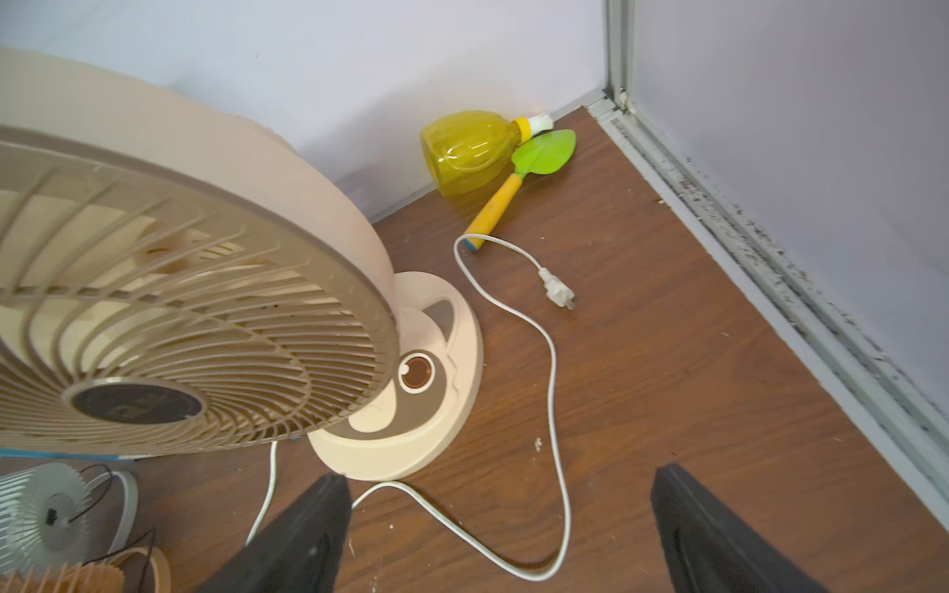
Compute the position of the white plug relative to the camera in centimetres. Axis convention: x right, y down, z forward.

(7.5, -0.7, 33.4)

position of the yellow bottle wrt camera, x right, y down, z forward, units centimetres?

(-1.8, -17.7, 40.4)

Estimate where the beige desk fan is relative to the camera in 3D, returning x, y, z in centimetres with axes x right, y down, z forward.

(-10.7, 0.6, 13.0)

